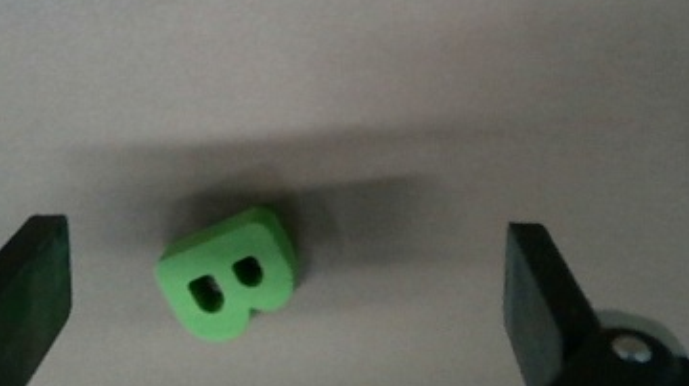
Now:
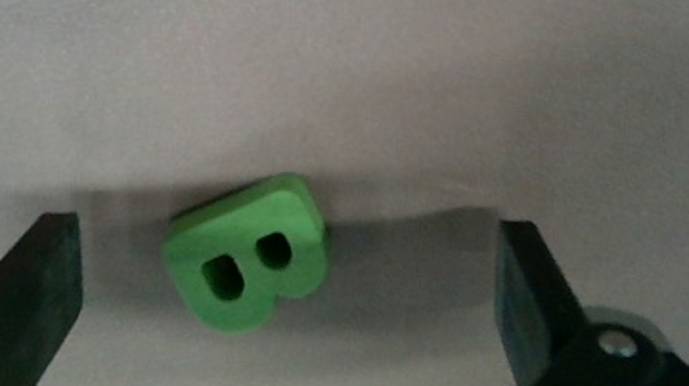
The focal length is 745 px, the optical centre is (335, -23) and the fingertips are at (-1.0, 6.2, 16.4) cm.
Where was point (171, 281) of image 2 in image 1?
[160, 292]
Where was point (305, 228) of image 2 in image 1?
[274, 253]
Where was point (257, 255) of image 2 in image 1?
[235, 275]
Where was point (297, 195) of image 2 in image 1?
[268, 227]
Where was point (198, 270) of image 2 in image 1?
[184, 286]
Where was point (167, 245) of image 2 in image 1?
[158, 264]
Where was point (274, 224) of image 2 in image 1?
[248, 249]
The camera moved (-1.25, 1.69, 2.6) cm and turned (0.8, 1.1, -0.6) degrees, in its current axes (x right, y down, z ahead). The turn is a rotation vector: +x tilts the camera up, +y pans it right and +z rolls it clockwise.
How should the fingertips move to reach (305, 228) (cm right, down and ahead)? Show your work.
In image 1: (274, 253)
Lens distortion: small
With the camera's turn undone = (274, 253) rotated by (-0.8, -1.1, 0.6) degrees = (256, 265)
Shift in x = 256 - 305 = -49 px
Pixels from centre = 256 - 335 = -79 px
Depth = (focal length × move right - pixels from centre × move ahead) / shift = (745 × (-1.25) - (-79) × 2.6) / (-49) = (-931.25 - (-205.4)) / (-49) = -725.85 / (-49) = 14.8 cm
Right of the camera = (x - centre x) × depth / focal length = (305 - 335) × 14.8 / 745 = -0.6 cm
Down from the camera = (y - centre y) × depth / focal length = (228 - (-23)) × 14.8 / 745 = 5.0 cm
From the fingertips = (right, down, depth) - fingertips = (-0.6, 5.0, 14.8) - (-1.0, 6.2, 16.4) = (0.4, -1.2, -1.6) cm
Would the fingertips close on that exact spot? maybe
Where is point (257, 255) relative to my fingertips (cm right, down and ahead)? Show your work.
In image 1: (235, 275)
Lens distortion: small
With the camera's turn undone = (235, 275) rotated by (-0.8, -1.1, 0.6) degrees = (217, 287)
Shift in x = 217 - 257 = -40 px
Pixels from centre = 217 - 335 = -118 px
Depth = (focal length × move right - pixels from centre × move ahead) / shift = (745 × (-1.25) - (-118) × 2.6) / (-40) = (-931.25 - (-306.8)) / (-40) = -624.45 / (-40) = 15.6 cm
Right of the camera = (x - centre x) × depth / focal length = (257 - 335) × 15.6 / 745 = -1.6 cm
Down from the camera = (y - centre y) × depth / focal length = (255 - (-23)) × 15.6 / 745 = 5.8 cm
From the fingertips = (right, down, depth) - fingertips = (-1.6, 5.8, 15.6) - (-1.0, 6.2, 16.4) = (-0.6, -0.4, -0.8) cm
Would the fingertips close on that exact spot? yes
